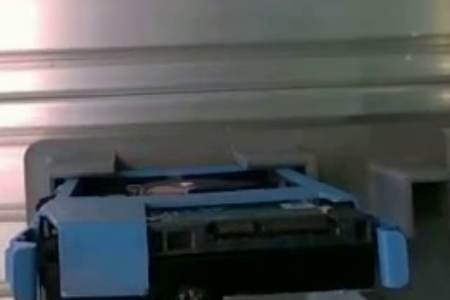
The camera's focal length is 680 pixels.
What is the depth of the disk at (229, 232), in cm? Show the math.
Physical span ≈ 11.4 cm
Opposite edges: (11, 240), (399, 226)
Span in the image = √((399 − 11)² + (240 − 226)²) = 388 px
Distance = focal length × physical span / span in the image = 680 × 11.4 / 388 = 20.0 cm
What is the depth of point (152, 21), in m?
0.36
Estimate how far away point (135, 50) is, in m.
0.36
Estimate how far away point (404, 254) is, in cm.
19.3
